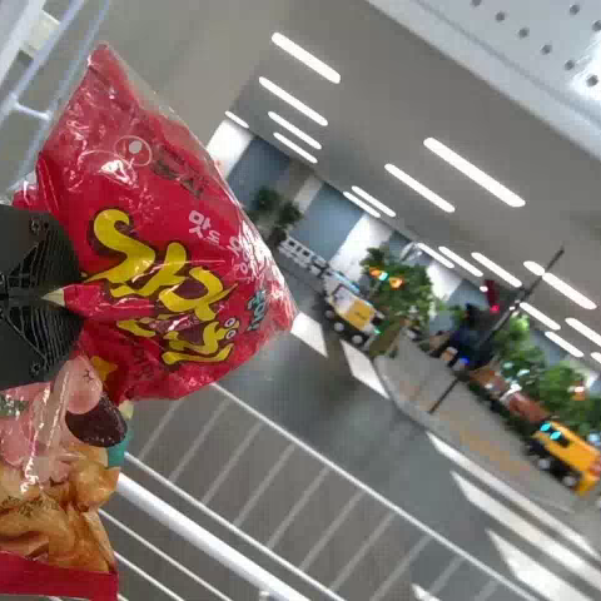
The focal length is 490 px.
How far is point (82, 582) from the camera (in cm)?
20.1
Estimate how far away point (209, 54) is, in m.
1.469
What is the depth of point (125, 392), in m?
0.233
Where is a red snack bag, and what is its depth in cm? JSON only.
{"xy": [183, 294], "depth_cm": 19.6}
